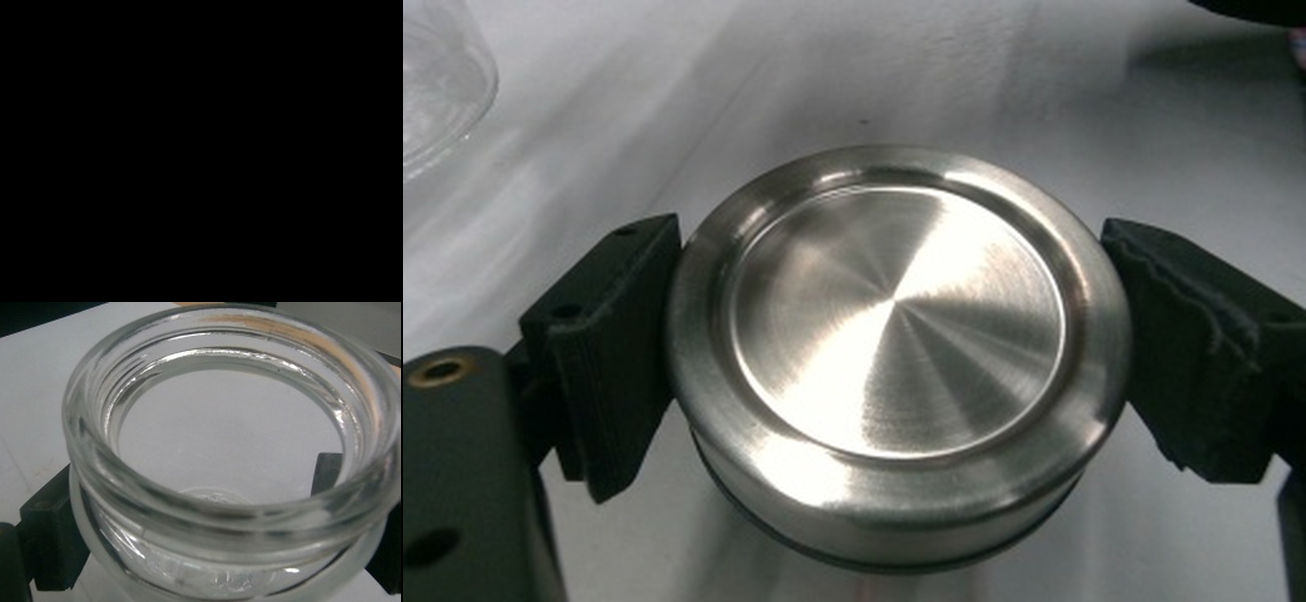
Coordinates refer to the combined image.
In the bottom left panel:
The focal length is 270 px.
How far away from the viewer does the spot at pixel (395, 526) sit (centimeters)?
7.2
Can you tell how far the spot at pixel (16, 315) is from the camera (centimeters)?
39.0
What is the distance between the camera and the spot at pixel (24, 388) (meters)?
0.277
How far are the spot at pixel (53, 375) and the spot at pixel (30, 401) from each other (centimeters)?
4.5
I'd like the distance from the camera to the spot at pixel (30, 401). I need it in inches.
10.4
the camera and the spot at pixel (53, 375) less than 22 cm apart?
no
